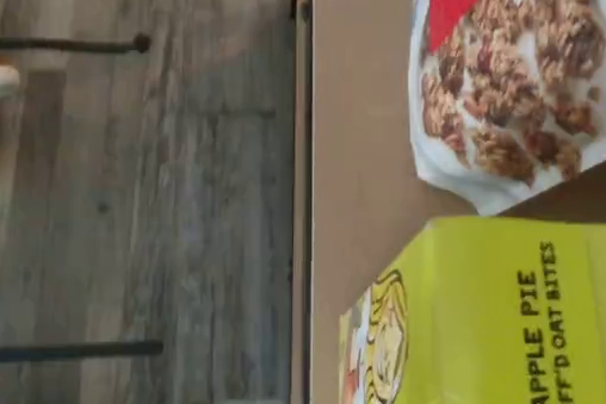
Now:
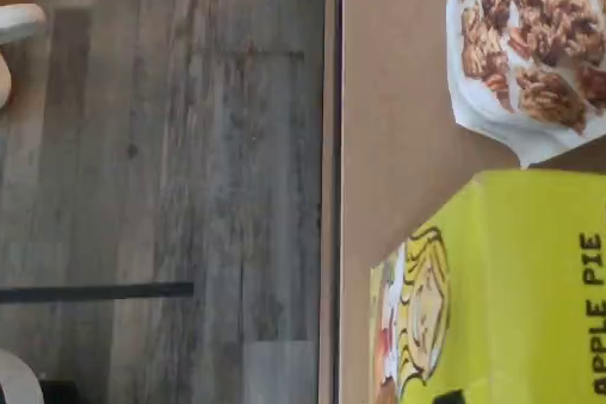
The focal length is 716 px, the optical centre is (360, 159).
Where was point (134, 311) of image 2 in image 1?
[102, 371]
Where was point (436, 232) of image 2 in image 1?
[396, 275]
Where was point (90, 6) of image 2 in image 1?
[63, 68]
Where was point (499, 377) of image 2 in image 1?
[450, 397]
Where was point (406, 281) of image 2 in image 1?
[371, 322]
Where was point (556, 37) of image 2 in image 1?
[504, 101]
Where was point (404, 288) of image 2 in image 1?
[370, 329]
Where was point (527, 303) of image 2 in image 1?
[474, 332]
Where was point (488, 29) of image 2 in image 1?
[445, 92]
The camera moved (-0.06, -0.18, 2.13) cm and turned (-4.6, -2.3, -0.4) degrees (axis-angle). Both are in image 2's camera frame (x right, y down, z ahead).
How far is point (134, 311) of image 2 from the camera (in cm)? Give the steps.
Same point in image 1: (102, 371)
Lens distortion: small
Corrected for the turn = (102, 371) rotated by (4.6, 2.3, 0.4) degrees = (138, 306)
Shift in y = 306 - 311 = -5 px, too small to triangulate
Depth ≈ 97.7 cm
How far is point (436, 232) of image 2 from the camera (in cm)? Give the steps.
Same point in image 1: (396, 275)
Lens distortion: small
Corrected for the turn = (396, 275) rotated by (4.6, 2.3, 0.4) degrees = (424, 217)
Shift in y = 217 - 232 = -15 px
Pixels from centre = 217 - 159 = 58 px
Depth = (focal length · move down - pixels from centre · move ahead) / shift = (716 · (-0.18) - 58 · 2.13) / (-15) = (-128.88 - 123.54) / (-15) = -252.42 / (-15) = 16.8 cm
